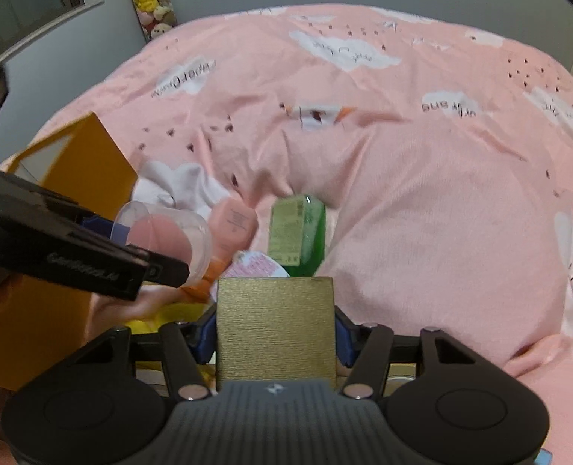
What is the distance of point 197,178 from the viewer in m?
0.309

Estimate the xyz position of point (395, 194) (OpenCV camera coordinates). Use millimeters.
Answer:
(78, -28, 191)

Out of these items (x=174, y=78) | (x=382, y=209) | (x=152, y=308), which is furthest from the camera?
(x=174, y=78)

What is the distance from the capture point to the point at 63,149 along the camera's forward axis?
199 millimetres

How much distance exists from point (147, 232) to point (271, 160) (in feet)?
0.496

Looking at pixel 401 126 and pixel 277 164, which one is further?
pixel 277 164

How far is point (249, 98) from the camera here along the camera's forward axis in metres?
0.388

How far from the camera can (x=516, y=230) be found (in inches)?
5.74

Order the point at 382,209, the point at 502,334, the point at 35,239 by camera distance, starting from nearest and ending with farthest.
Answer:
1. the point at 35,239
2. the point at 502,334
3. the point at 382,209

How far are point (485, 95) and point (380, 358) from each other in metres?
0.566

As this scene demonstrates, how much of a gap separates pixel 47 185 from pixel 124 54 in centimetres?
190.3

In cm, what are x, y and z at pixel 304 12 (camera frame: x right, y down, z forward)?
(6.9, -76.3, 75.4)

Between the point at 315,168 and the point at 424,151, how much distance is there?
0.099m

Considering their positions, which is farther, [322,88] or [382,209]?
[322,88]

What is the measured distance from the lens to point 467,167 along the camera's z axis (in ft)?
0.585

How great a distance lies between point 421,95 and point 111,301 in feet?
1.714

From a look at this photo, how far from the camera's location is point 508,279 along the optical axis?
0.134m

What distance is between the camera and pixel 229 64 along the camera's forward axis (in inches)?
16.79

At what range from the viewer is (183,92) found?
464mm

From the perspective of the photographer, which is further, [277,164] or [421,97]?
[421,97]

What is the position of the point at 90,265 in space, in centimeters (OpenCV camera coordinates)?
(-8.1, 1.3, 9.6)

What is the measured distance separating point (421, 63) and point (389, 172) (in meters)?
0.457

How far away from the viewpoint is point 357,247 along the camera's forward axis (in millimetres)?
187
